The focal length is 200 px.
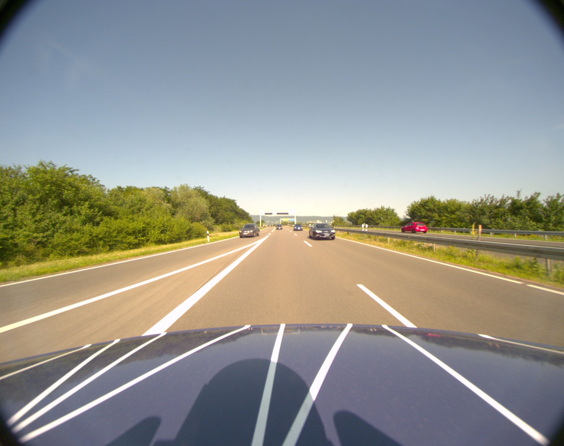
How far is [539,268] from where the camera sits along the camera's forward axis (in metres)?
6.24

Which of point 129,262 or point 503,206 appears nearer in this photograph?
point 129,262

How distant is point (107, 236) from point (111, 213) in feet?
16.2

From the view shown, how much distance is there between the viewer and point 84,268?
902 cm

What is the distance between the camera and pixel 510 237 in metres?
20.3

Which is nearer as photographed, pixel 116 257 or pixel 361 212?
pixel 116 257

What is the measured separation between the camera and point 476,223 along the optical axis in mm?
25980

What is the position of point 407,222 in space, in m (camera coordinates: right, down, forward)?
(24.68, -0.55, 39.46)

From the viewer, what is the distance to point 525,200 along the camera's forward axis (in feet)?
71.9

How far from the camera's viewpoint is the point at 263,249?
42.0 ft

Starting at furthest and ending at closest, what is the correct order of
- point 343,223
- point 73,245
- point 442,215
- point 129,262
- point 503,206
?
1. point 343,223
2. point 442,215
3. point 503,206
4. point 73,245
5. point 129,262

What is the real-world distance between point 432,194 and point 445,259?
31.8 meters

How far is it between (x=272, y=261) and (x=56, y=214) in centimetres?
1608

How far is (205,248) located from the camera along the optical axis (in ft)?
47.9

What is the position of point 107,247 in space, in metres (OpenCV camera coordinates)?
(-12.77, 1.65, 14.43)

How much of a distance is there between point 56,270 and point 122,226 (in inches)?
315

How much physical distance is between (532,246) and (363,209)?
4629cm

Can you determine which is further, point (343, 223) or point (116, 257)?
point (343, 223)

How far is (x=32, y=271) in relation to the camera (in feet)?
29.0

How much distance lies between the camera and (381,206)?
5265 cm

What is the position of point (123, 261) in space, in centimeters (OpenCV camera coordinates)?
(-850, 191, 1055)

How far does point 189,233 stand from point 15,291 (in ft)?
71.8

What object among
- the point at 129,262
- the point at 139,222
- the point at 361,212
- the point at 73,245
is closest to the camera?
the point at 129,262
